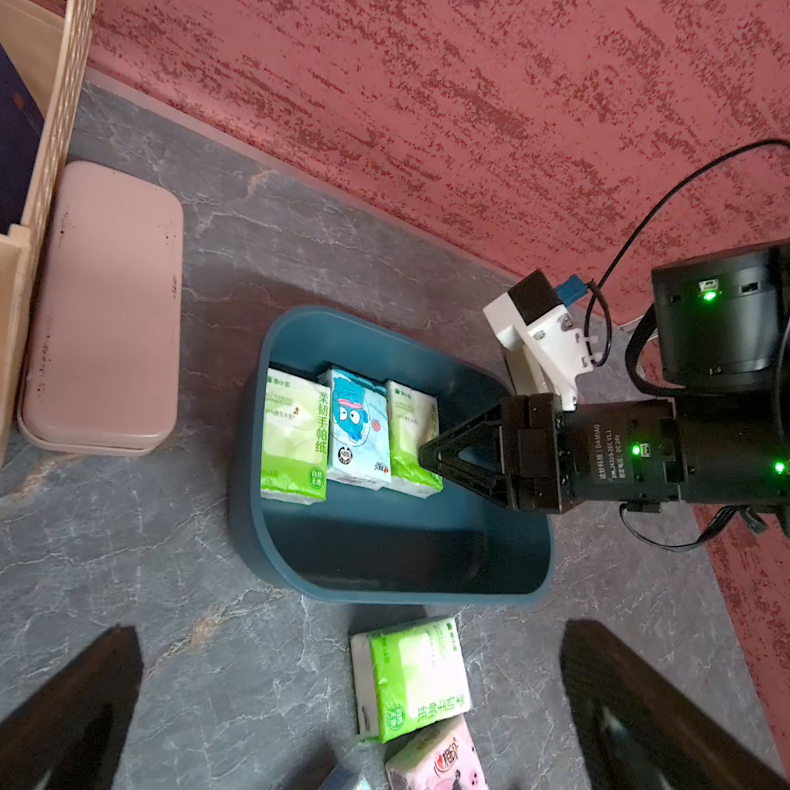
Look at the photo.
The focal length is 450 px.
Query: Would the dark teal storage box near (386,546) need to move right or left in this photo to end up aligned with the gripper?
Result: Left
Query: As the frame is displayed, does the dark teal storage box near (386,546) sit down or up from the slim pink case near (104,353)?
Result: Down
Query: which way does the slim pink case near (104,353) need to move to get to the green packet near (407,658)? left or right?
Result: Right
